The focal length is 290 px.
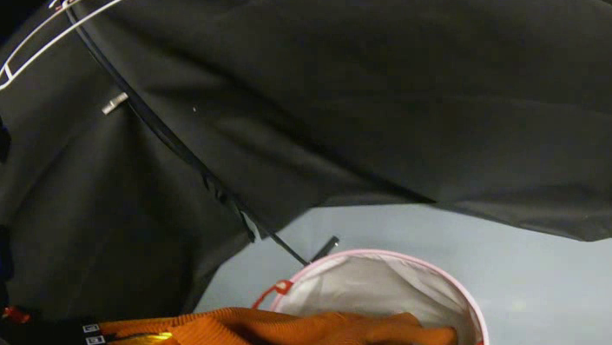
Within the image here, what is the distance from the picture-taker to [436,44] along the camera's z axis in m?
0.452

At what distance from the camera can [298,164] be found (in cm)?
94.9

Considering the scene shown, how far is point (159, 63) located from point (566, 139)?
1.124 meters

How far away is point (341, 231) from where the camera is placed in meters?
1.114

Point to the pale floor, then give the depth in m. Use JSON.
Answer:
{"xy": [571, 301], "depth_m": 0.447}

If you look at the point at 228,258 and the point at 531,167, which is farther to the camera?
the point at 228,258

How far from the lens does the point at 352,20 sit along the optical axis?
1.572 feet

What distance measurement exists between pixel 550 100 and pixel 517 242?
0.557m

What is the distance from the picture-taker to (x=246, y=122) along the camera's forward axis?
864mm

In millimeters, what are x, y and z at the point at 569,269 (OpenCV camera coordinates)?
(806, 287, 514)

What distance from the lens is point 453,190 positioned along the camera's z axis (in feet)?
2.497

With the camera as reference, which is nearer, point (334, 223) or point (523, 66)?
point (523, 66)

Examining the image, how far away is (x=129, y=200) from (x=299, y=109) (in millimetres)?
723

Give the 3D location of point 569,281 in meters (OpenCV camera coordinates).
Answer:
(0.789, 0.324, 0.491)

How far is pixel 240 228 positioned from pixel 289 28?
1.015m

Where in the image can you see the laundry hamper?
(477,317)

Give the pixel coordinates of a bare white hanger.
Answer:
(68, 17)

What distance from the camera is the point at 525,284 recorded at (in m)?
0.579

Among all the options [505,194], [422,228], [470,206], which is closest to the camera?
[505,194]

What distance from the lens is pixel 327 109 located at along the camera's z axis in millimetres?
709
